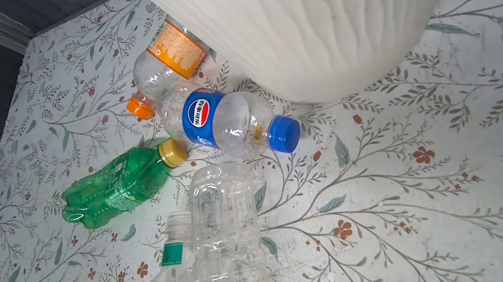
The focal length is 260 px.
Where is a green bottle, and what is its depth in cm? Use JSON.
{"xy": [105, 195], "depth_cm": 29.9}
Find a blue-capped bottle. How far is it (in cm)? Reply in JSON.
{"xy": [232, 121], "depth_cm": 23.9}
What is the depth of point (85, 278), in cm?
34.8
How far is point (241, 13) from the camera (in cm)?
14.2
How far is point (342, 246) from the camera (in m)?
0.229
